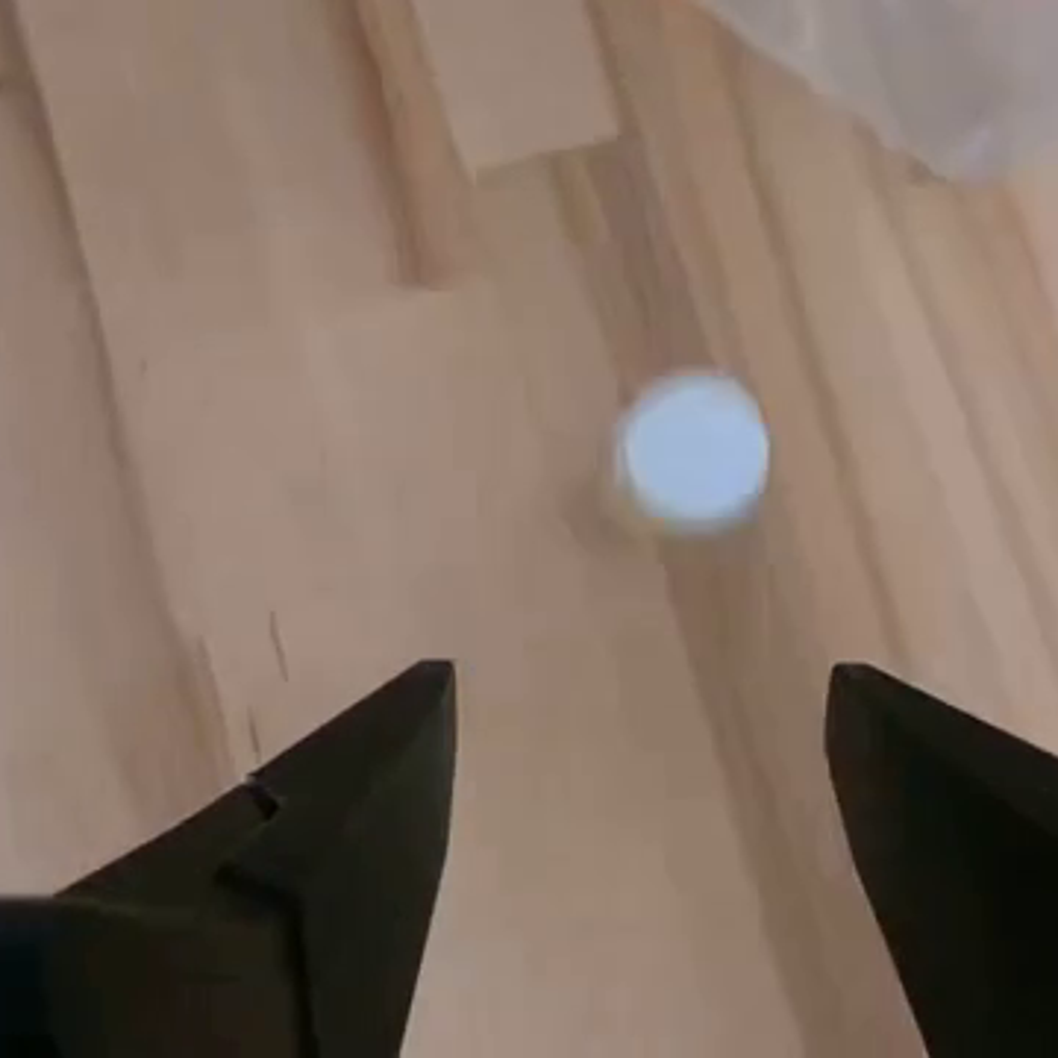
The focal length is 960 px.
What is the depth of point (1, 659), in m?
0.214
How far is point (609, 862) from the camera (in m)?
0.221
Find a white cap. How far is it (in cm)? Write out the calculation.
Location: (689, 451)
Opposite edges: (615, 451), (768, 451)
Span in the image = 768 - 615 = 153 px
Physical span ≈ 2.8 cm
Depth = focal length * physical span / span in the image = 960 * 2.8 / 153 = 17.6 cm
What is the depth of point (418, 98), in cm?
23.6
